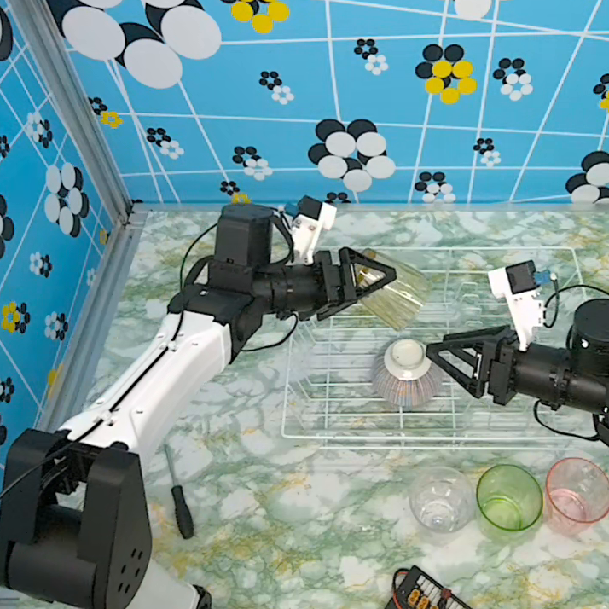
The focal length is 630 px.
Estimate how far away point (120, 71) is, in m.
1.04
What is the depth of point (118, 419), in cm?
48.4
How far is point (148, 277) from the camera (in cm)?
112.7
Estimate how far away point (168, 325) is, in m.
0.59
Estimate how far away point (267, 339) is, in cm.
104.3
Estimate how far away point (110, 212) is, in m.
1.24
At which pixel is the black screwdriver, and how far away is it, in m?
(180, 507), 0.856 m
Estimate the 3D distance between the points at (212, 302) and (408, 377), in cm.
37.5
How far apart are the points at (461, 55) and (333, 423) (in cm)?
62.1
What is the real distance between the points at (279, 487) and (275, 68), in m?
0.66
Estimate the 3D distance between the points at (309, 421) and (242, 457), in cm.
10.7
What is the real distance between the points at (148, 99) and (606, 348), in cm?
86.5
